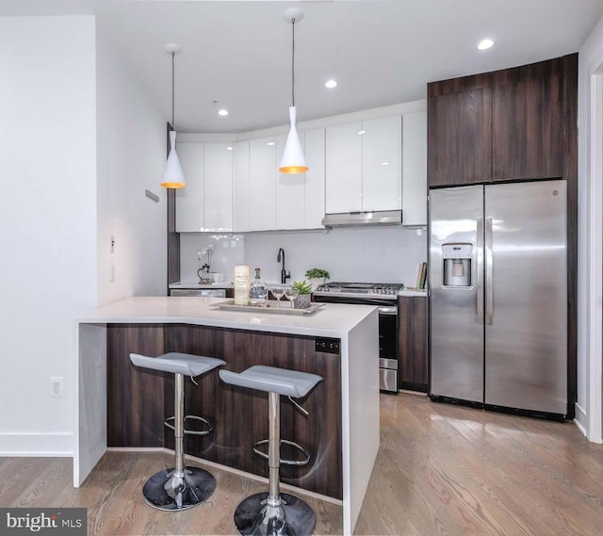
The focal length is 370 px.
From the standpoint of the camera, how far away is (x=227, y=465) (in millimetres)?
2182

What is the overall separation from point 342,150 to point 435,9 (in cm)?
170

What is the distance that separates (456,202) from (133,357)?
105 inches

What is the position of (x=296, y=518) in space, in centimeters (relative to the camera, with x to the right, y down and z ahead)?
(-2, 117, 175)

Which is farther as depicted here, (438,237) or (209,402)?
(438,237)

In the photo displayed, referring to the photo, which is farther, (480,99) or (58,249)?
(480,99)

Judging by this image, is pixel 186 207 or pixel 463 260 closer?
pixel 463 260

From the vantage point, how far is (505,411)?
3.00m

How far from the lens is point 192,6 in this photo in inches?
88.7

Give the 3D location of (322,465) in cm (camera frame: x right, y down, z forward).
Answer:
(11, 101, 190)

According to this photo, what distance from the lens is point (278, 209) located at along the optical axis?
4.22 metres

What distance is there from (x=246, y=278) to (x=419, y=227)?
223 cm

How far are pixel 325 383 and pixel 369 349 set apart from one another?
1.10ft

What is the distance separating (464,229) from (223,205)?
105 inches

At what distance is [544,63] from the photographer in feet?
9.45

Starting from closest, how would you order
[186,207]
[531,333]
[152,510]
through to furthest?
[152,510] < [531,333] < [186,207]

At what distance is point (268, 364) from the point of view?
2.04 meters

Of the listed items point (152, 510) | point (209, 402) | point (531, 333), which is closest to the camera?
point (152, 510)

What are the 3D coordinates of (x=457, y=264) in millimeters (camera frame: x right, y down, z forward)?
(1312, -32, 3148)

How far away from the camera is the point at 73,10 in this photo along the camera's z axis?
7.61 feet

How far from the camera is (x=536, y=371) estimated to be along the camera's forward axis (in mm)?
2883

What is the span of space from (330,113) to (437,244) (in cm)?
179

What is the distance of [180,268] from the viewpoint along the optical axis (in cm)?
470
